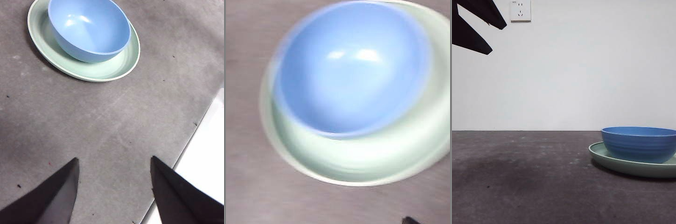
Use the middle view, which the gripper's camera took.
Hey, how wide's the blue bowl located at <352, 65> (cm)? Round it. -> About 14 cm.
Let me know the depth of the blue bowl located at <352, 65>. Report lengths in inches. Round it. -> About 14 in.
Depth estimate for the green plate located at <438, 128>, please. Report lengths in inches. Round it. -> About 12 in.
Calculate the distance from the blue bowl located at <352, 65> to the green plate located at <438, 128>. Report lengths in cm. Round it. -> About 12 cm.
